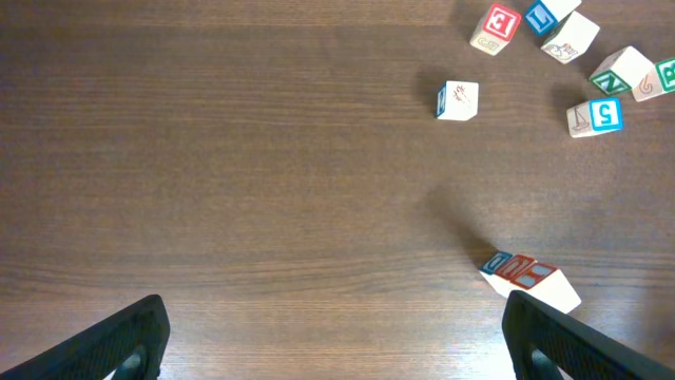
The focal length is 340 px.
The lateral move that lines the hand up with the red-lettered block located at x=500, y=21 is 15.5 cm right.
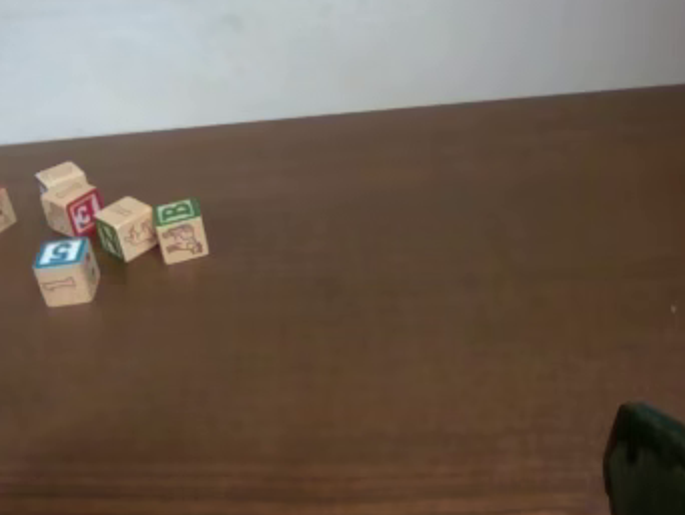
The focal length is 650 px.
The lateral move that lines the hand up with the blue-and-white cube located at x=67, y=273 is 13.9 cm left.
